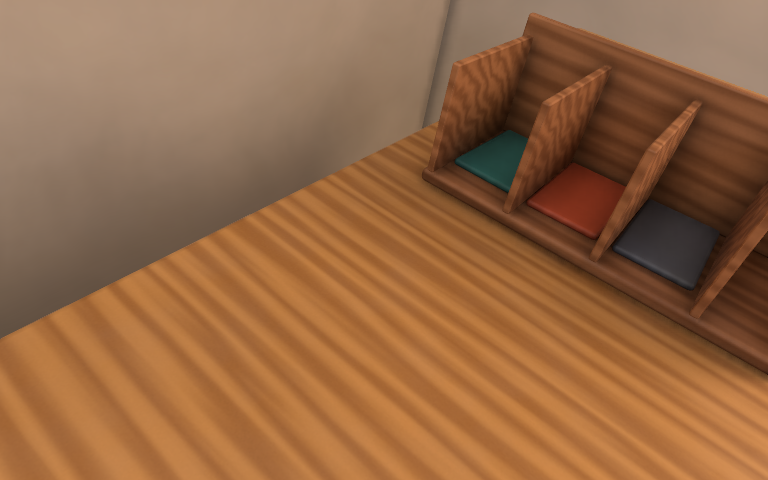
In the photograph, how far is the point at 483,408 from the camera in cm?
36.1

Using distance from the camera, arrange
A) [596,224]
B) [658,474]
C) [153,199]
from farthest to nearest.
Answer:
[153,199] → [596,224] → [658,474]

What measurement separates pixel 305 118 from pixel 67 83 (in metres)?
0.519

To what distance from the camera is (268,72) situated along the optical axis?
40.81 inches

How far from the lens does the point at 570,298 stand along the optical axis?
459 millimetres

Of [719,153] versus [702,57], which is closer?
[719,153]

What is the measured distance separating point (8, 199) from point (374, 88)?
834mm

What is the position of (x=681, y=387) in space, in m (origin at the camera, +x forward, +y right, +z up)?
(0.402, 0.223, -0.110)

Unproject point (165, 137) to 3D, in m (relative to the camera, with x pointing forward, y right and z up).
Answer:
(0.926, -0.377, 0.177)

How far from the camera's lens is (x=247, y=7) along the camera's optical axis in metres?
0.923

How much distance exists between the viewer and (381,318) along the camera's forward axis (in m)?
0.409

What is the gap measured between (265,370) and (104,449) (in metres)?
0.101

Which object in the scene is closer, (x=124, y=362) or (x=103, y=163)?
(x=124, y=362)

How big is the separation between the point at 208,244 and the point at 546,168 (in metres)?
0.330

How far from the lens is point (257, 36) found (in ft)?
3.187

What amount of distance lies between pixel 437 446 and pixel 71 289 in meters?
0.832

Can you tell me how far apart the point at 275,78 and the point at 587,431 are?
90.1 centimetres

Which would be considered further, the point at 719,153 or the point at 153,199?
the point at 153,199

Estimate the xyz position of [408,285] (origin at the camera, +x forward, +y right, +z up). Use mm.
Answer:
(441, 20, -37)

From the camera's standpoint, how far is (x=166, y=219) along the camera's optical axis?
1.023 meters

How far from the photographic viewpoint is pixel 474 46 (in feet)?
4.669

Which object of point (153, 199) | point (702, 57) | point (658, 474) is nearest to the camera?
point (658, 474)

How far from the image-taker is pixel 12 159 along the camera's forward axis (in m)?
0.745
